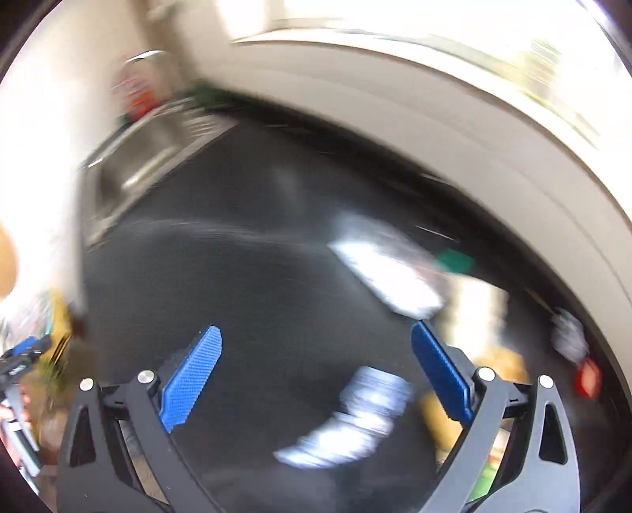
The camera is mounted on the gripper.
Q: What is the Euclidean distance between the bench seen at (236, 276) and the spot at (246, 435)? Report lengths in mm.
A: Roughly 180 millimeters
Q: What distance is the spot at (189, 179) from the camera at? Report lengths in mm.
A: Roughly 364 millimeters
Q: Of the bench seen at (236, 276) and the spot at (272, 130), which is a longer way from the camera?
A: The spot at (272, 130)
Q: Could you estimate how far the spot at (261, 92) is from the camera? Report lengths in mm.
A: Roughly 423 millimeters
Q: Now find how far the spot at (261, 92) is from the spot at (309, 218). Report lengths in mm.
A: Roughly 353 millimeters
